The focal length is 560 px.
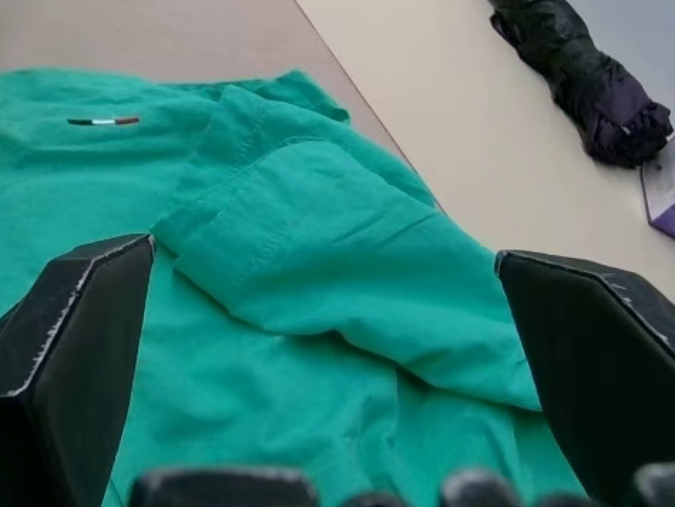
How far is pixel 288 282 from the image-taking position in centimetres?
25.9

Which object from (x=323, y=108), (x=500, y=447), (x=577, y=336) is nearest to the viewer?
(x=577, y=336)

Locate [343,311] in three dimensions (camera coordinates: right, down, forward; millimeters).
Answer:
(3, 26, 262)

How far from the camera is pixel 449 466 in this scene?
0.24 meters

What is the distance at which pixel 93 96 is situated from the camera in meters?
0.30

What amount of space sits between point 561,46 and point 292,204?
0.43 m

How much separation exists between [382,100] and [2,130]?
0.881 feet

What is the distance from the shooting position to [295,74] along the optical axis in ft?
1.17

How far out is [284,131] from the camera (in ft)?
1.02

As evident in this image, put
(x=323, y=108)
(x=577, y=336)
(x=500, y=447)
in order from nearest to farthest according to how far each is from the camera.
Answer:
(x=577, y=336), (x=500, y=447), (x=323, y=108)

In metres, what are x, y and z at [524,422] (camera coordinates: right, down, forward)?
(0.085, 0.077, 0.269)

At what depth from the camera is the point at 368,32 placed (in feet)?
1.63

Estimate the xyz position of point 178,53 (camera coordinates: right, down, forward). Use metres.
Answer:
(-0.106, -0.134, 0.365)

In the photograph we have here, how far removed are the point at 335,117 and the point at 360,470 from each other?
0.697 feet

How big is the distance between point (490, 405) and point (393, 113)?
24.1 centimetres

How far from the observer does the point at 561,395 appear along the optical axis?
0.09 metres

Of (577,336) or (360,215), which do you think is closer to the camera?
(577,336)

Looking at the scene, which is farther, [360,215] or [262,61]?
[262,61]

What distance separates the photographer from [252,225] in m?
0.26

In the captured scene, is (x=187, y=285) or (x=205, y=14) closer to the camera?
(x=187, y=285)

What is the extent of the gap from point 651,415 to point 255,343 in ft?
0.64

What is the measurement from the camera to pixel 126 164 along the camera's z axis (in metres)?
0.28
